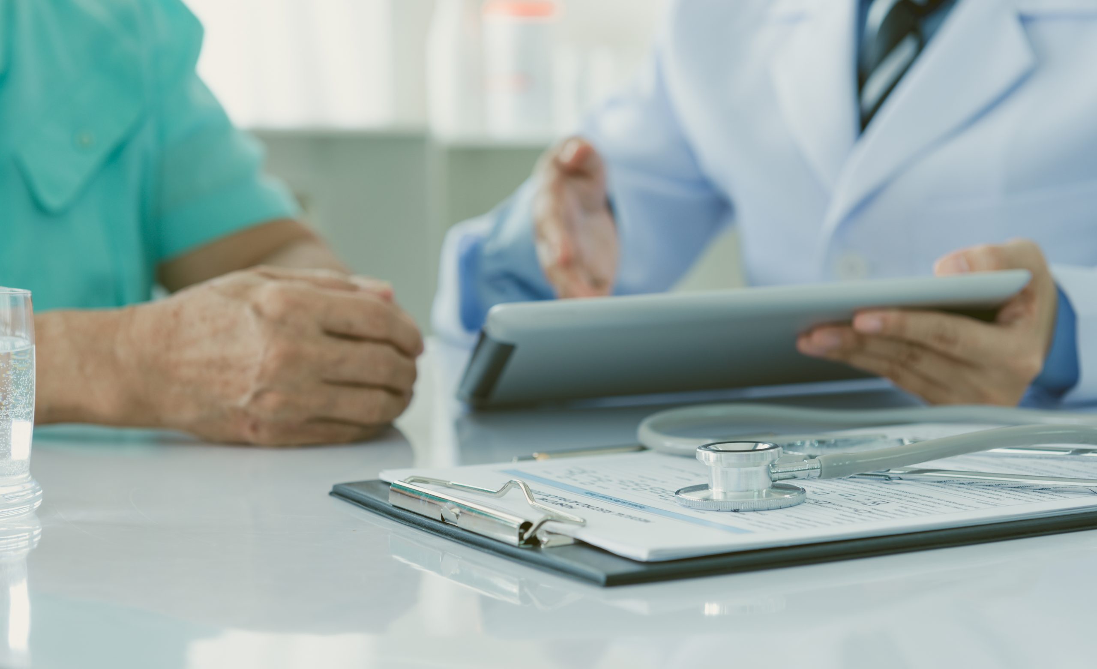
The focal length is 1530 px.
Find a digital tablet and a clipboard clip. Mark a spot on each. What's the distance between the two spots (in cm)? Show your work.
Digital tablet: at (690, 336), depth ≈ 68.1 cm
Clipboard clip: at (483, 513), depth ≈ 49.9 cm
Gap across the image ≈ 10.2 cm
Depth gap = 68.1 − 49.9 = 18.2 cm
Total distance = √(gap across the image² + depth gap²) = √(10.2² + 18.2²) = 20.9 cm
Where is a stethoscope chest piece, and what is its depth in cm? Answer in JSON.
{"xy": [739, 479], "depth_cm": 50.2}
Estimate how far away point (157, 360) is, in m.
0.69
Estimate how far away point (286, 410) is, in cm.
67.6
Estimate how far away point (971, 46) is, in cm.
99.5
